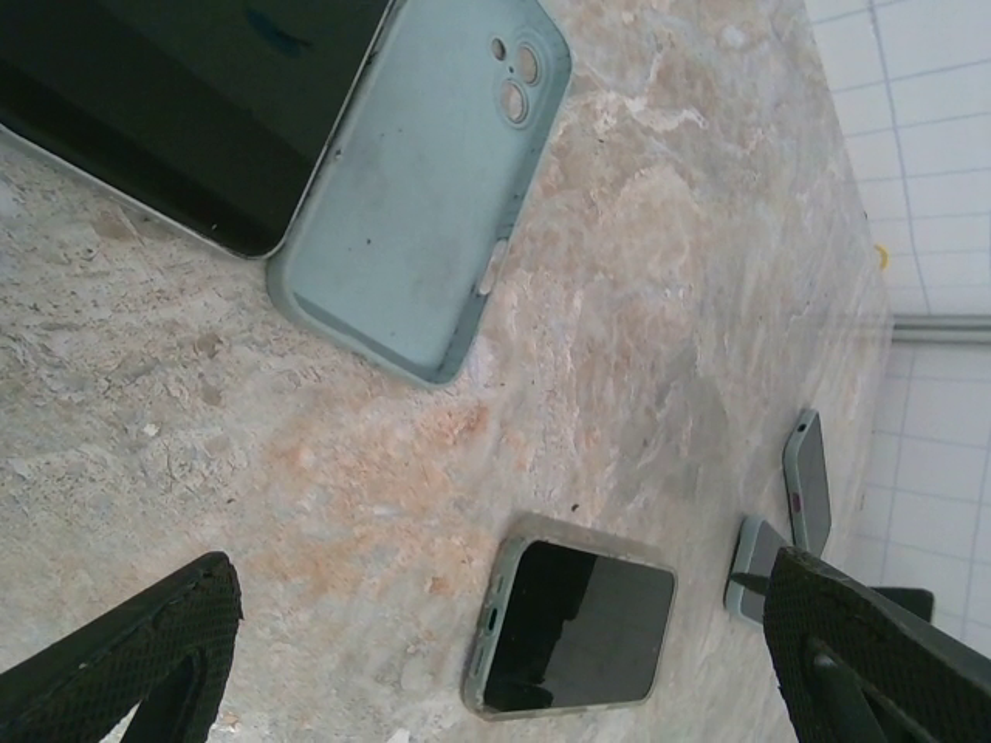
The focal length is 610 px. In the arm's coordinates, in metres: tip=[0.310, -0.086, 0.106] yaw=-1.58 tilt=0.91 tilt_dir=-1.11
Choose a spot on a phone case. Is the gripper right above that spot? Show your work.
Phone case: pixel (387, 263)
Going straight down, the gripper lands at: (221, 473)
Gap right in the image ≈ 0.056 m
Gap up in the image ≈ 0.057 m
Image right, in the arm's axes = (cos(yaw), sin(yaw)) = (cos(-1.58), sin(-1.58)) = (-0.009, -1.000)
Image up, in the arm's axes = (-sin(yaw), cos(yaw)) = (1.000, -0.009)
Move = gap right × image right + gap up × image up = 0.056 × (-0.009, -1.000) + 0.057 × (1.000, -0.009) = (0.056, -0.057) m
New position = tip + move = (0.310, -0.086) + (0.056, -0.057) = (0.366, -0.143) m
Distance to move = √(0.056² + (-0.057)²) = 0.080 m
Lined up (within 0.02 m)? 0.080 ≥ 0.02, so no
